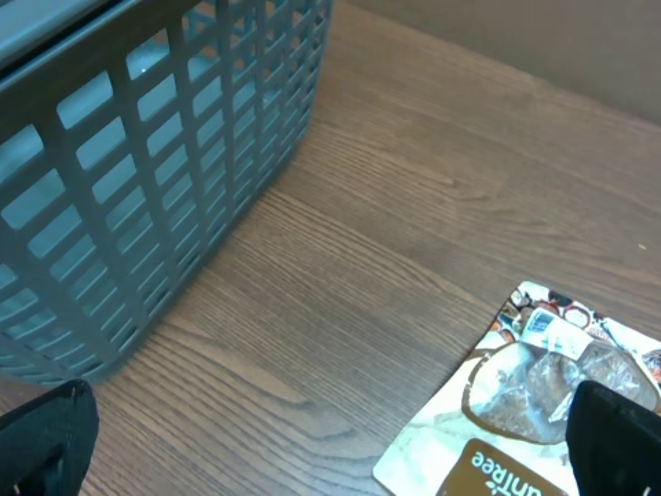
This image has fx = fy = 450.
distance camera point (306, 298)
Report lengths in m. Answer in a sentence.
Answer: The camera sees point (306, 298) at a depth of 0.40 m.
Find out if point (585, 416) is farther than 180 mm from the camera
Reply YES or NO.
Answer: NO.
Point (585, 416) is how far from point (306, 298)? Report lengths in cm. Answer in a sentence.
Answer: The direct distance between point (306, 298) and point (585, 416) works out to 32 cm.
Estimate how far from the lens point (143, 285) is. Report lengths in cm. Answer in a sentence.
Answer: The z-distance from the camera to point (143, 285) is 29 cm.
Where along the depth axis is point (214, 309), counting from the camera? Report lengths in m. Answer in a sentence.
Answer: The distance from the camera to point (214, 309) is 0.38 m.
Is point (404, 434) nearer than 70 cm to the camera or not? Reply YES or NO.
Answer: YES.
